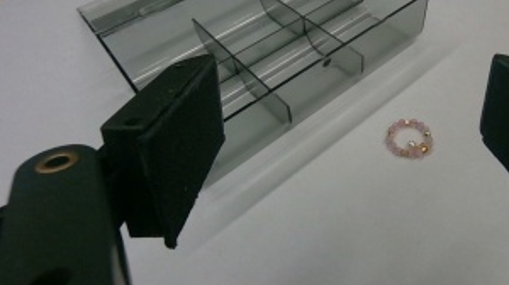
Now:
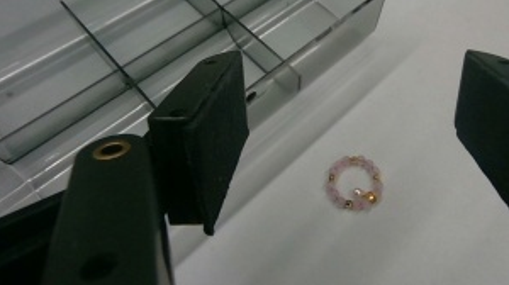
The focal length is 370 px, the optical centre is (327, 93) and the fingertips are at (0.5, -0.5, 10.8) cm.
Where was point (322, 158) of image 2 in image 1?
[383, 121]
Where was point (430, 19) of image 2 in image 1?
[470, 25]
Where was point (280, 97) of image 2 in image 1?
[346, 80]
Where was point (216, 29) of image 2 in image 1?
[298, 35]
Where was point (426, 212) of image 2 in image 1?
[472, 160]
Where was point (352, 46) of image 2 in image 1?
[403, 46]
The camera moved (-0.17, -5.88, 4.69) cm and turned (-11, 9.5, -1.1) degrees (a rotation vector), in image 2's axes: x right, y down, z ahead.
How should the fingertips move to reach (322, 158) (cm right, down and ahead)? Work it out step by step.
Same point in image 1: (383, 121)
Lens distortion: small
Corrected for the turn = (383, 121) rotated by (11, -9.5, 1.1) degrees = (321, 50)
Disparity in y = 50 - 158 = -108 px
Pixels from centre = 50 - 93 = -43 px
Depth = (focal length * move down - pixels from centre * move ahead) / disparity = (370 * (-5.88) - (-43) * 4.69) / (-108) = (-2175.6 - (-201.67)) / (-108) = -1973.93 / (-108) = 18.3 cm
Right of the camera = (x - centre x) * depth / focal length = (322 - 327) * 18.3 / 370 = -0.2 cm
Down from the camera = (y - centre y) * depth / focal length = (158 - 93) * 18.3 / 370 = 3.2 cm
From the fingertips = (right, down, depth) - fingertips = (-0.2, 3.2, 18.3) - (0.5, -0.5, 10.8) = (-0.7, 3.7, 7.5) cm
Between the fingers? no
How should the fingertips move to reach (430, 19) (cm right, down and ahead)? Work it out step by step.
Same point in image 1: (470, 25)
Lens distortion: small
Corrected for the turn = (470, 25) rotated by (11, -9.5, 1.1) degrees = (411, -44)
Disparity in y = -44 - 19 = -63 px
Pixels from centre = -44 - 93 = -137 px
Depth = (focal length * move down - pixels from centre * move ahead) / disparity = (370 * (-5.88) - (-137) * 4.69) / (-63) = (-2175.6 - (-642.53)) / (-63) = -1533.07 / (-63) = 24.3 cm
Right of the camera = (x - centre x) * depth / focal length = (430 - 327) * 24.3 / 370 = 6.8 cm
Down from the camera = (y - centre y) * depth / focal length = (19 - 93) * 24.3 / 370 = -4.9 cm
From the fingertips = (right, down, depth) - fingertips = (6.8, -4.9, 24.3) - (0.5, -0.5, 10.8) = (6.3, -4.4, 13.5) cm
Between the fingers? no
